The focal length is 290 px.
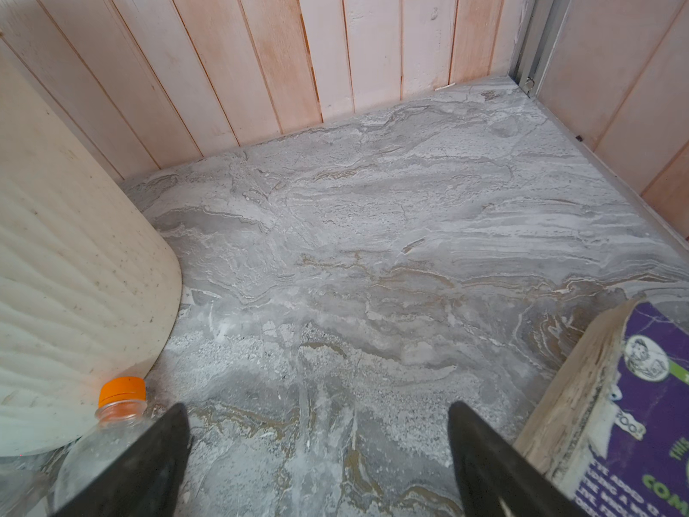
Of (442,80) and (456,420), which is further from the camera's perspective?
(442,80)

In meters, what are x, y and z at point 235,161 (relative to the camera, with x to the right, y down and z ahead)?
(-0.155, -0.128, 0.390)

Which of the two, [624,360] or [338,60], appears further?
[338,60]

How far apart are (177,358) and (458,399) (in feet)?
0.76

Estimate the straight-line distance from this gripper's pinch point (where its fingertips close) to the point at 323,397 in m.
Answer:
0.13

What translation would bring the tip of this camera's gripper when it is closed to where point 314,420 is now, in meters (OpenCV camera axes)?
(-0.012, 0.061, 0.115)

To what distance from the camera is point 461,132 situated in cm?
34.6

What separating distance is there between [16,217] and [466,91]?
452 mm

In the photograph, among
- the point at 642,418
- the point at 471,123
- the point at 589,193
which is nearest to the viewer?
the point at 642,418

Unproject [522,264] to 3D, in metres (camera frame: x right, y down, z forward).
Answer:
(0.142, 0.004, 0.251)

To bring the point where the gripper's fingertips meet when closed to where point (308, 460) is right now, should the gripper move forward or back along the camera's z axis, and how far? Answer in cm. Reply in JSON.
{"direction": "forward", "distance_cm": 10.3}

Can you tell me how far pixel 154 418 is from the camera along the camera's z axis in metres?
0.23

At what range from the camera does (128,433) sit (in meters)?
0.22

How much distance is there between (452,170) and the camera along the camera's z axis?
1.040 feet

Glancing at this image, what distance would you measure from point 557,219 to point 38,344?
1.292 feet

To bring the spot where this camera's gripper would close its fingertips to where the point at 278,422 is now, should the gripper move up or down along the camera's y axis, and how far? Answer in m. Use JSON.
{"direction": "down", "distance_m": 0.065}

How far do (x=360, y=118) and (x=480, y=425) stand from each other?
1.255 ft

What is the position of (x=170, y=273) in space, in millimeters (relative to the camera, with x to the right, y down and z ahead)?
(-174, 14, 273)

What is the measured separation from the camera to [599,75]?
340mm

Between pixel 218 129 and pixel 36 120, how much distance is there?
279 millimetres

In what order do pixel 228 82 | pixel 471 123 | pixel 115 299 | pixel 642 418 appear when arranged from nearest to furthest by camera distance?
pixel 642 418 → pixel 115 299 → pixel 471 123 → pixel 228 82

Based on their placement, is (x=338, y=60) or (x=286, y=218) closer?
(x=286, y=218)

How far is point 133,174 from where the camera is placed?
44.5cm

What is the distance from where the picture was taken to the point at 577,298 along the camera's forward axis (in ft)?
0.76

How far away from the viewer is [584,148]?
1.230 feet

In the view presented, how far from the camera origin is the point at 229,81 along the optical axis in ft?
1.23

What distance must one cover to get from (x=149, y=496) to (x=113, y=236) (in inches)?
7.88
